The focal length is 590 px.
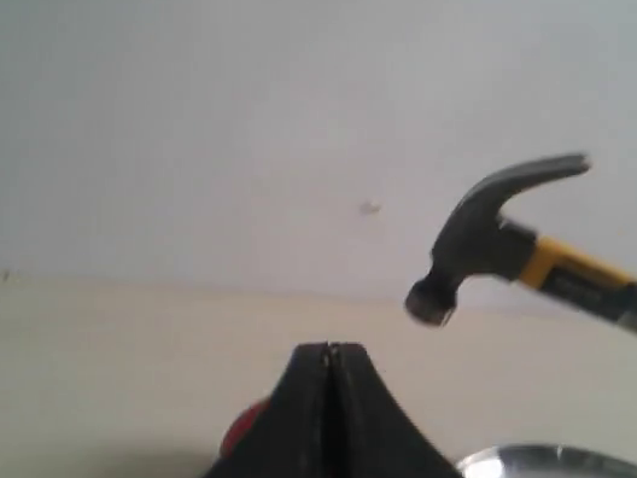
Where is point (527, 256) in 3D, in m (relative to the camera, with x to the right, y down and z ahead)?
(0.102, 0.008, 0.289)

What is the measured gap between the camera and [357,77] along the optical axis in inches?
24.08

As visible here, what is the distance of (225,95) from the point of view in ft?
1.988

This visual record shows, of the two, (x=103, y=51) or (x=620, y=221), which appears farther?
(x=620, y=221)

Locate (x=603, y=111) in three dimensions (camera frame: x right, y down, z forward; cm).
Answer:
(31.5, -14.0, 65.4)

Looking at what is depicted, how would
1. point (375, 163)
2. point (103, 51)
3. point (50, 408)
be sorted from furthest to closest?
point (375, 163) → point (103, 51) → point (50, 408)

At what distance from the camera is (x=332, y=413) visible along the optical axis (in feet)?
0.315

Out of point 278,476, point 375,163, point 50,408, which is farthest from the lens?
point 375,163

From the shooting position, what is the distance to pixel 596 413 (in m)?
0.576

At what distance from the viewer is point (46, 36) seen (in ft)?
1.854

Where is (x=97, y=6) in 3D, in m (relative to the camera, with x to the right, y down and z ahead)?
(-0.207, -0.217, 0.558)

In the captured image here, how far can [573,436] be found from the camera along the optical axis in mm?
536

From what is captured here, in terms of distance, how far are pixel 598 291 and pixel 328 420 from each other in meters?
0.219

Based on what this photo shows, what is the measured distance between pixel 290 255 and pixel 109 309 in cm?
20.5

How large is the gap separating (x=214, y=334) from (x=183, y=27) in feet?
1.008

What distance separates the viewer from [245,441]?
80 millimetres

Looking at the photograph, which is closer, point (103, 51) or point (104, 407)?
point (104, 407)

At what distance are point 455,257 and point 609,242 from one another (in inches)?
19.74

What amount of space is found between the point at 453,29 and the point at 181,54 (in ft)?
0.898

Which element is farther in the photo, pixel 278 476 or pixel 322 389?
pixel 322 389

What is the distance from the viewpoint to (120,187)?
0.636m

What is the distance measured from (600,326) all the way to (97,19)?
0.689 meters

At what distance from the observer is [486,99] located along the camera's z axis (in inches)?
25.00
